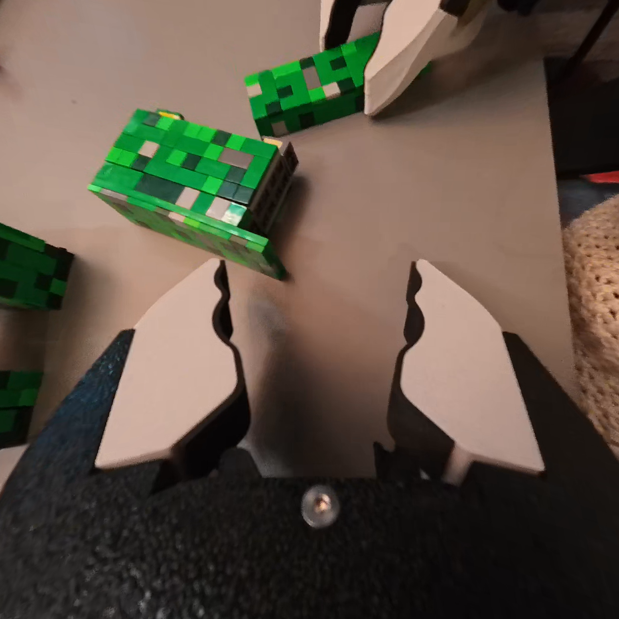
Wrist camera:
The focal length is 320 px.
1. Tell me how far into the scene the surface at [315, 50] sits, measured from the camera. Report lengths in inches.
About 7.4 inches.
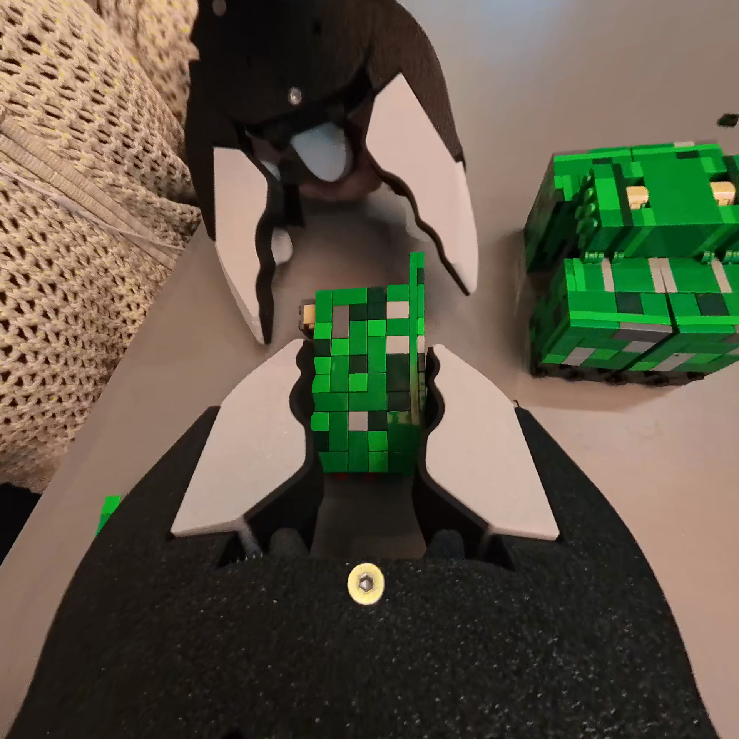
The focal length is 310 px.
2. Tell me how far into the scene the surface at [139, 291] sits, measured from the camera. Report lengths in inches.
About 8.4 inches.
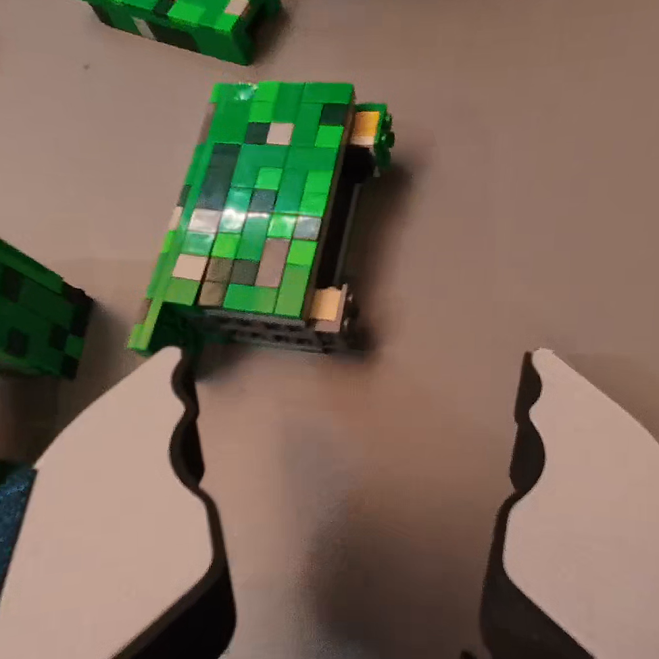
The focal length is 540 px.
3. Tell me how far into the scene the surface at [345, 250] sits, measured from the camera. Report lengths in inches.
About 7.5 inches.
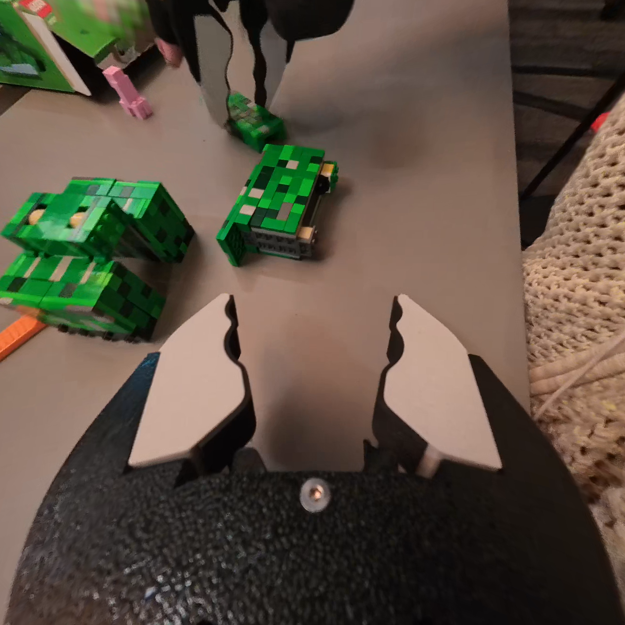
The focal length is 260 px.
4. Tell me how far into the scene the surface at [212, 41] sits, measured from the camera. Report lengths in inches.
About 7.4 inches.
